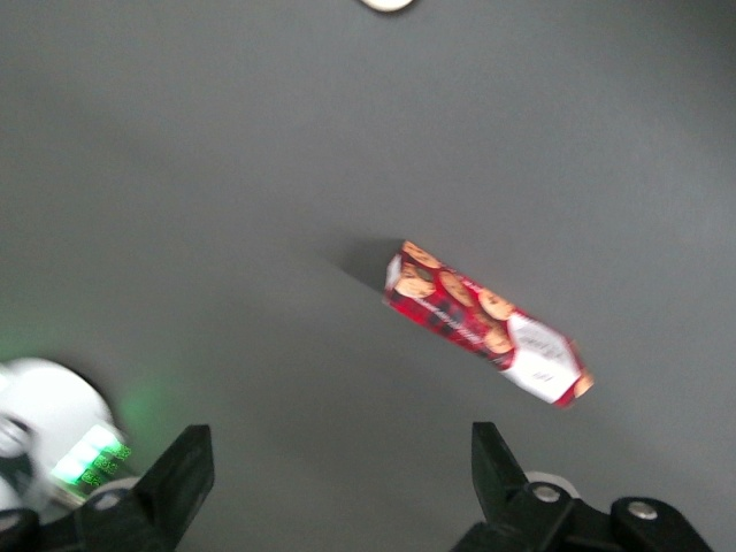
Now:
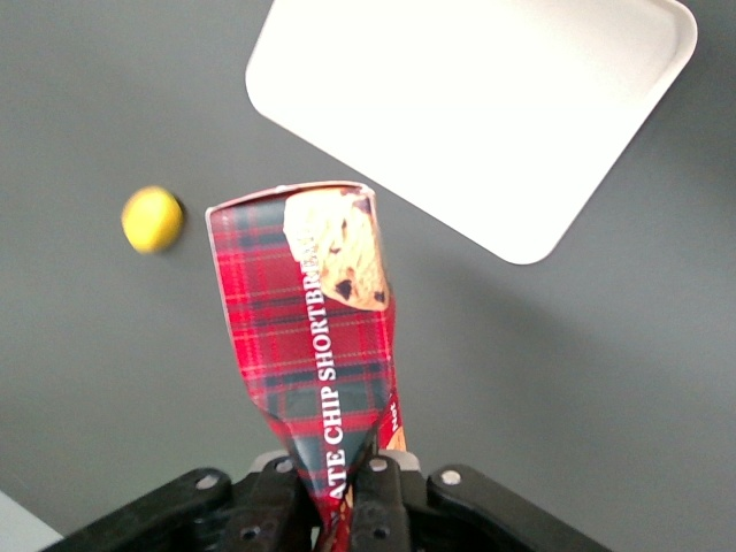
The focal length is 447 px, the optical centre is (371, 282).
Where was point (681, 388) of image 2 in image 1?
[550, 145]
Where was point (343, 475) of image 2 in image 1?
moved
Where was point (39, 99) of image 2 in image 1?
out of view
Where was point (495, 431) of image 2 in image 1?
[378, 220]
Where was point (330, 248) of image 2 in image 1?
moved
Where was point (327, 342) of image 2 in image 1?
moved
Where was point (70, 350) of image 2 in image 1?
out of view
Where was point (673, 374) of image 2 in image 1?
[543, 131]
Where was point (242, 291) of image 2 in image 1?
moved
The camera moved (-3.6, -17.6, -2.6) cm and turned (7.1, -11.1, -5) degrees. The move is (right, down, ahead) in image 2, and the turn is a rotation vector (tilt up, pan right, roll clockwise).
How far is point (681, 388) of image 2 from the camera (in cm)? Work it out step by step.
Match in image 1: (550, 145)
Lens distortion: small
Without the rotation = (550, 145) rotated by (-7.1, 11.1, 5) degrees = (663, 214)
Shift in y = 214 − 388 = -174 px
Pixels from centre = 214 − 282 = -68 px
Depth = (focal length × move down − pixels from centre × move ahead) / shift = (447 × (-17.6) − (-68) × (-2.6)) / (-174) = (-7867.2 − 176.8) / (-174) = -8044 / (-174) = 46.2 cm
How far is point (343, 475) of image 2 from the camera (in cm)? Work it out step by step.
Match in image 1: it moved, so can't triangulate
Depth ≈ 10.5 cm
